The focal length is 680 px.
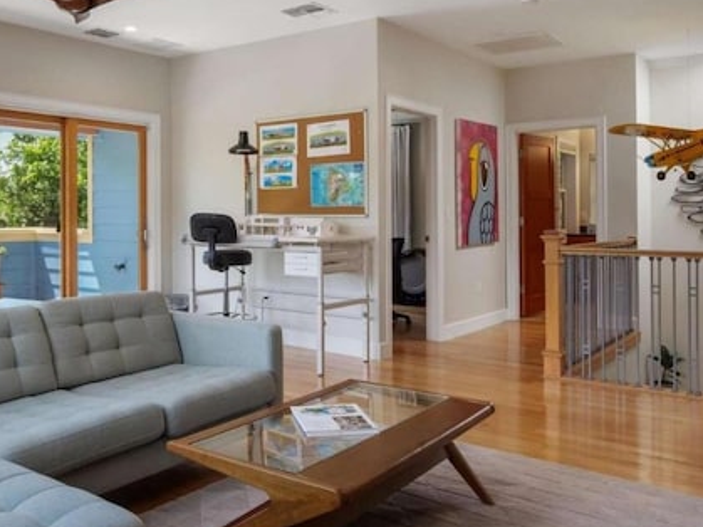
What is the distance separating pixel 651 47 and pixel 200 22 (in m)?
4.30

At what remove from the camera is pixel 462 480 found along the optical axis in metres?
3.12

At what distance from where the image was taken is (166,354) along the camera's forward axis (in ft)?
11.5

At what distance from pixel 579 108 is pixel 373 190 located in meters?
2.83

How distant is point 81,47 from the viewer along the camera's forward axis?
19.2ft

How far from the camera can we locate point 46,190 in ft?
19.1

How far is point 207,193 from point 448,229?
2355 mm

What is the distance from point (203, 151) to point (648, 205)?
182 inches

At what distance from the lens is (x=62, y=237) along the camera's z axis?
594 cm

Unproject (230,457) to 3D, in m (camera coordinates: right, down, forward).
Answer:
(-0.38, 0.60, 2.12)

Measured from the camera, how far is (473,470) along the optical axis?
3204 mm

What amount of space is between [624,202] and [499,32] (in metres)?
2.19

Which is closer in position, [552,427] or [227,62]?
[552,427]

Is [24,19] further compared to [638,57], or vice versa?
[638,57]

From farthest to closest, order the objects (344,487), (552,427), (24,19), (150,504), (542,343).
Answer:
(542,343), (24,19), (552,427), (150,504), (344,487)

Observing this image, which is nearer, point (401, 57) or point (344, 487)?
point (344, 487)

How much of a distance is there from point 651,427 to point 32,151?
16.7 feet

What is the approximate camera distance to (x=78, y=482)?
2.46 m

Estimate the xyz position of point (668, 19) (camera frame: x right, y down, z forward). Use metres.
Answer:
(2.57, -1.99, 5.80)

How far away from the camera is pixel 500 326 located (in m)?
7.29

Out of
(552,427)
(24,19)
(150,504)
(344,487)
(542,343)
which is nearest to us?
(344,487)

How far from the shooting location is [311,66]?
5891 mm

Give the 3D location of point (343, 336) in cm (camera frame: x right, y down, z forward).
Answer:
(-8, 61, 581)
